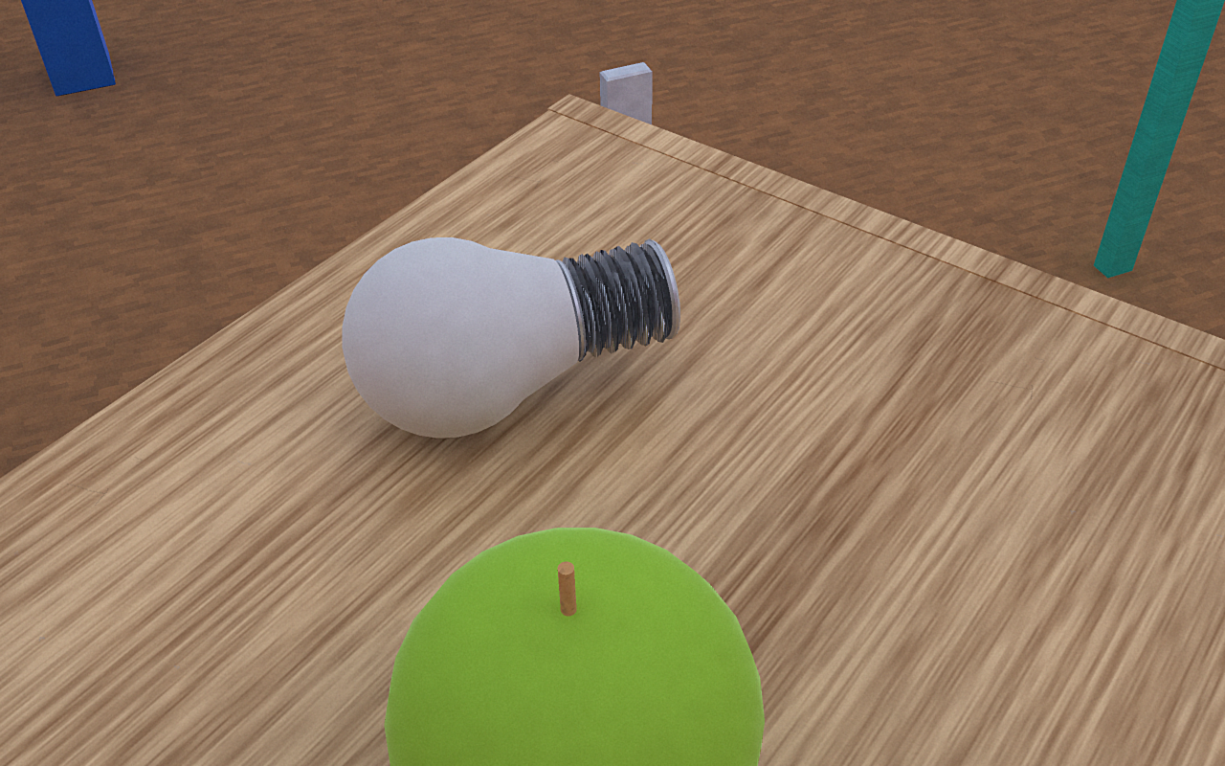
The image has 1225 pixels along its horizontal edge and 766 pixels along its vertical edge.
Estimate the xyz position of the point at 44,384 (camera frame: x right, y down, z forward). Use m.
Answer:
(-1.157, 0.003, 2.501)

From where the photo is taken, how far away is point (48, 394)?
2.478 m

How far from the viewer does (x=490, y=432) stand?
302 millimetres

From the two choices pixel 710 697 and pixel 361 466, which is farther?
pixel 361 466

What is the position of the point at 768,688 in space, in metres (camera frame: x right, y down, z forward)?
(0.032, 0.062, 0.247)

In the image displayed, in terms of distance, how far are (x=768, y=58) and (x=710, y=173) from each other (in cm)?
320.4

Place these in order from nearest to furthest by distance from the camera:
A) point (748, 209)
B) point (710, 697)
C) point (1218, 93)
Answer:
point (710, 697) < point (748, 209) < point (1218, 93)

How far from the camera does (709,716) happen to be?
187mm

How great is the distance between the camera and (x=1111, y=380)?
31.2 centimetres

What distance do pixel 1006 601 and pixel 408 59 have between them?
3420 millimetres

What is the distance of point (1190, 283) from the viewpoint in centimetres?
268.2

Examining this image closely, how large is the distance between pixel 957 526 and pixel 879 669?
4.5cm

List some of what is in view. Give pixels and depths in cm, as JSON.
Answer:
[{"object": "bulb", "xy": [493, 326], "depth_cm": 27.2}]

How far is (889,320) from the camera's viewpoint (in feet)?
1.085

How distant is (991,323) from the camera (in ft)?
1.080

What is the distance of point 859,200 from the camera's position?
293.3cm

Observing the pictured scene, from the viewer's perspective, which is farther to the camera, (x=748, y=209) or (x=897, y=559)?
(x=748, y=209)

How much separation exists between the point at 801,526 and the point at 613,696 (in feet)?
0.349
